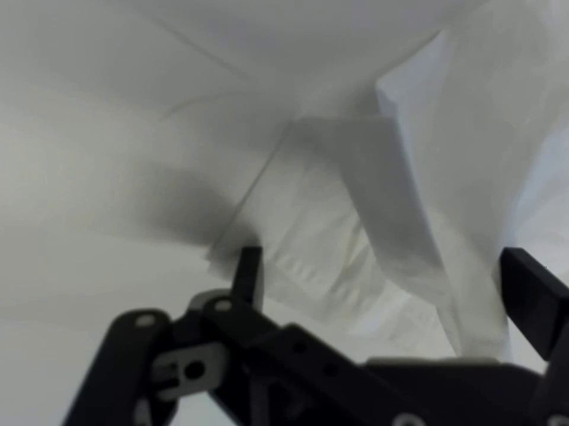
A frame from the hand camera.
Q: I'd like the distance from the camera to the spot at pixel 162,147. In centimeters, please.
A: 13.3 cm
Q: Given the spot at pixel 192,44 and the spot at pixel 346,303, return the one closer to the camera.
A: The spot at pixel 192,44
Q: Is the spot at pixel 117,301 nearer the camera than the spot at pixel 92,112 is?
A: No
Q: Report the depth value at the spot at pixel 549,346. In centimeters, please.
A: 12.7 cm
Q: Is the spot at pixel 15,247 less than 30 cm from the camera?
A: Yes
